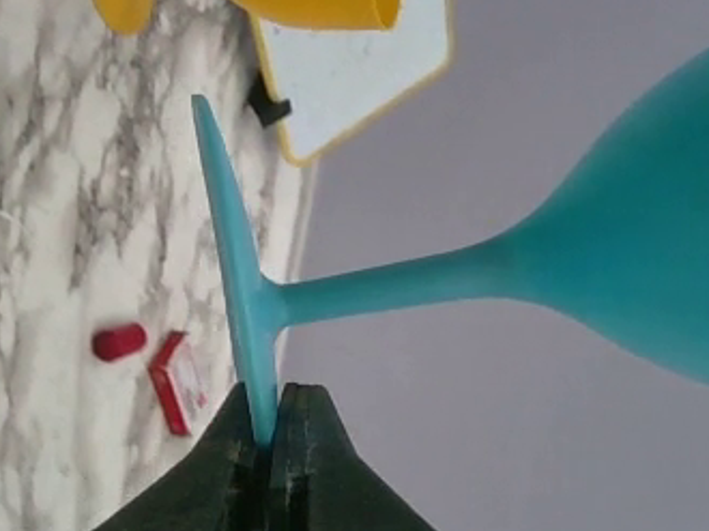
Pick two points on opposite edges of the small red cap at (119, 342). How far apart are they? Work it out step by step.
Physical span ~ 3.5 cm
Edges: (92, 349), (147, 335)
Span in pixels = sqrt((147 - 92)**2 + (349 - 335)**2) = 57 px
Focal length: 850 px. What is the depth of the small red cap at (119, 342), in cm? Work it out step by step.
Distance from the camera = focal length * physical span / span in pixels = 850 * 3.5 / 57 = 52.2 cm
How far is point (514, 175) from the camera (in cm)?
83.0
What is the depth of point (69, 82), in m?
0.470
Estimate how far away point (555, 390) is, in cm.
75.0
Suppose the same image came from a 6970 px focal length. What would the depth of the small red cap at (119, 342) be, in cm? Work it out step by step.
Distance from the camera = focal length * physical span / span in pixels = 6970 * 3.5 / 57 = 428.0 cm
